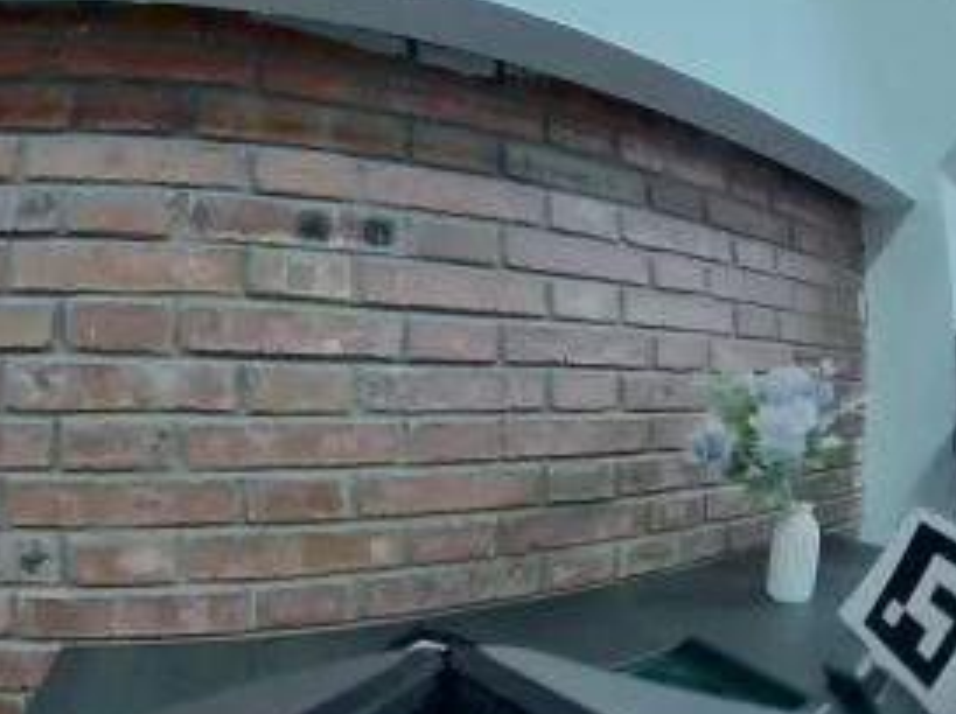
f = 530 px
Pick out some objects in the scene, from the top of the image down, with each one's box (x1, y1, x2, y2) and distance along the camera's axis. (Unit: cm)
white flower vase: [767, 500, 819, 606]; 56.3 cm
dark green tray: [620, 637, 809, 710]; 34.8 cm

